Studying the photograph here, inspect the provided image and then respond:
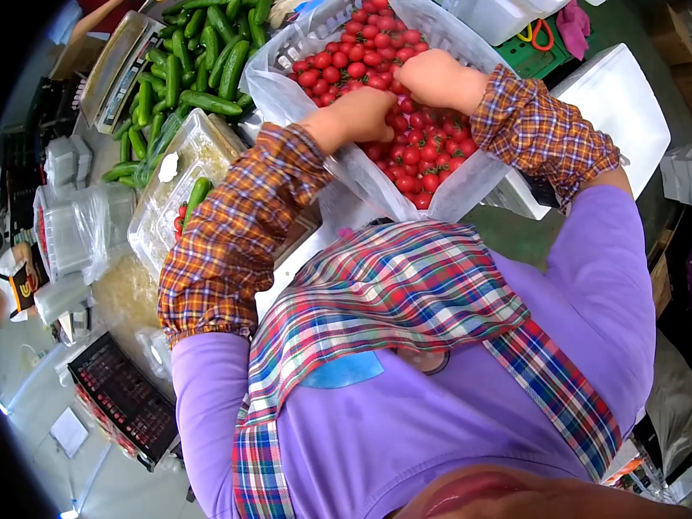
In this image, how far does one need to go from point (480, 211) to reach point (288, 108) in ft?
3.585

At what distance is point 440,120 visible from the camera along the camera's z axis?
0.345 metres

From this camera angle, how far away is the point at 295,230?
1.556 ft

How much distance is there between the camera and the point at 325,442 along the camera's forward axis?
0.448 ft

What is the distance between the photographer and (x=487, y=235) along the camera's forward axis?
3.848 ft

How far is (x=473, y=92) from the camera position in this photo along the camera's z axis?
22.1cm

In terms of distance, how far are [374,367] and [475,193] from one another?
241 mm

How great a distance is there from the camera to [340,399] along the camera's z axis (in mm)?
156

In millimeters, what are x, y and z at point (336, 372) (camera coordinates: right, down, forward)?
(-8, 75, 166)

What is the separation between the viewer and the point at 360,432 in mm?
141

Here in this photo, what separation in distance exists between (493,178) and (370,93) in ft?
0.608

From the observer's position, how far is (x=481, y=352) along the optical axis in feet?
0.513

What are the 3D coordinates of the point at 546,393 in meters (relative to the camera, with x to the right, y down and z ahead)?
(0.126, 0.088, 0.118)

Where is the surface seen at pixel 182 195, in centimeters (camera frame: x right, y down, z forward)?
(-30.3, -11.5, 41.0)

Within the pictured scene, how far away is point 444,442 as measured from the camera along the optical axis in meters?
0.122

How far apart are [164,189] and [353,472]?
1.694ft

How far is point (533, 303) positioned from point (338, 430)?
16.5 centimetres
